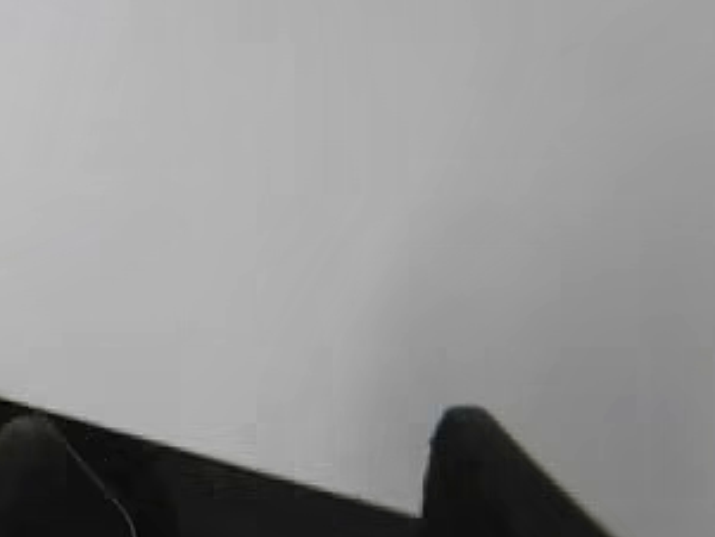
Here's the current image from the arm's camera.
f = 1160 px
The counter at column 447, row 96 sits 30.9cm from the camera.
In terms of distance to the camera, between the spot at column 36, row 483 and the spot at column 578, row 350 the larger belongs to the spot at column 578, row 350.
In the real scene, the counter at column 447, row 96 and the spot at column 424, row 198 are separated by 2.7cm, point to point.
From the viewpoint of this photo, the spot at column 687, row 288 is 31.6cm away.
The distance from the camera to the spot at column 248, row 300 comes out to 30.4cm.
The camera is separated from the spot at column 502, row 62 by 31.0cm.
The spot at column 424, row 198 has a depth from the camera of 30.9cm.
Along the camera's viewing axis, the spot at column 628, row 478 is 31.5cm out.
